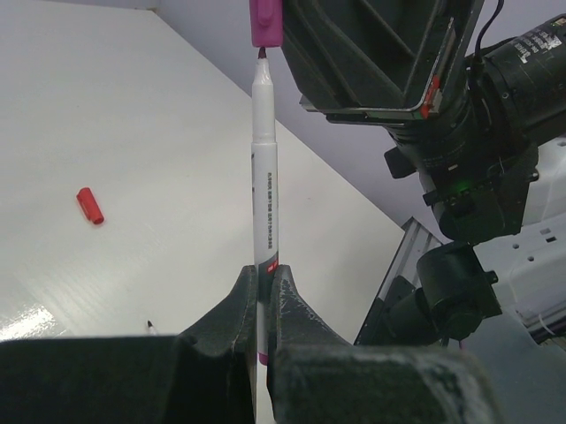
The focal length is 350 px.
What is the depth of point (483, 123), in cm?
23.9
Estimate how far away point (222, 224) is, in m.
0.431
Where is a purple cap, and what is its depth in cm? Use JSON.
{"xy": [266, 12], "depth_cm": 11.7}
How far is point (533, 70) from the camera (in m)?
0.208
